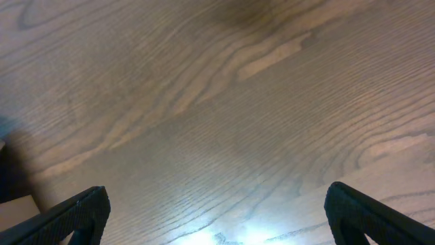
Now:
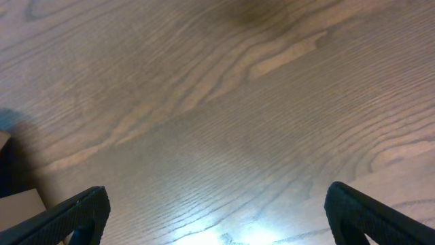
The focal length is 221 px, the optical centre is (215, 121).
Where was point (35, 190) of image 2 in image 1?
[30, 196]
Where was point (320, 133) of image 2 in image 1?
[308, 132]
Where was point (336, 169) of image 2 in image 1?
[324, 167]
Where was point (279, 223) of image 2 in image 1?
[271, 221]
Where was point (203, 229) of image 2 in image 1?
[197, 230]
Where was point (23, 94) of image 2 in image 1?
[17, 102]
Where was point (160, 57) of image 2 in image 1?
[151, 62]
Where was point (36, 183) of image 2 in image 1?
[31, 189]
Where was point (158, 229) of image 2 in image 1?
[152, 231]
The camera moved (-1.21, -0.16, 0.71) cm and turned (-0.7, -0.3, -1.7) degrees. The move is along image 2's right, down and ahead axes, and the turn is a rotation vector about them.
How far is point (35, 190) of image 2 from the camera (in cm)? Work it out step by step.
In image 1: (30, 196)
Lens distortion: small
Corrected for the turn = (30, 196) rotated by (0.7, 0.3, 1.7) degrees = (31, 187)
Parallax in x = 31 − 35 = -4 px, too small to triangulate
Estimated depth ≈ 34.8 cm
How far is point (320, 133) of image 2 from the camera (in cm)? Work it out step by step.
In image 1: (308, 132)
Lens distortion: small
Corrected for the turn = (308, 132) rotated by (0.7, 0.3, 1.7) degrees = (309, 132)
Parallax in x = 309 − 320 = -11 px
Pixels from centre = 309 − 215 = 94 px
Depth = (focal length × move right − pixels from centre × move ahead) ÷ parallax = (221 × (-1.21) − 94 × 0.71) ÷ (-11) = (-267.41 − 66.74) ÷ (-11) = -334.15 ÷ (-11) = 30.4 cm
